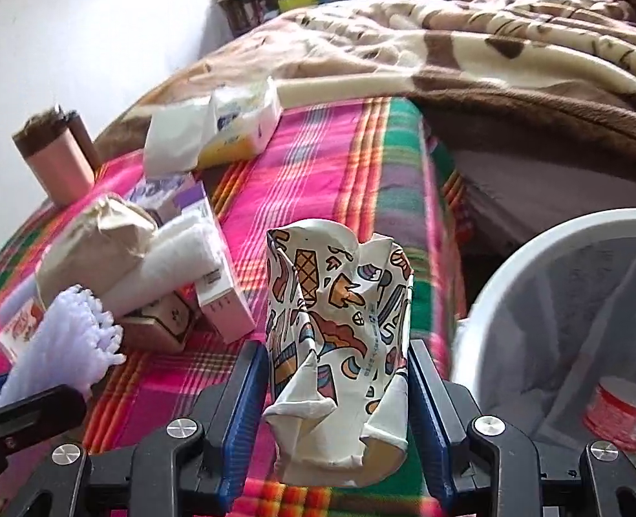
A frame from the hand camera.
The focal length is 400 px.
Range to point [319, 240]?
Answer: 0.123 metres
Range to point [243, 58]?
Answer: 0.949 metres
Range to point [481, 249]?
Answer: 0.497 metres
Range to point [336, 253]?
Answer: 0.121 metres
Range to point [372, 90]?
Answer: 0.555 metres
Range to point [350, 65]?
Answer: 0.701 metres
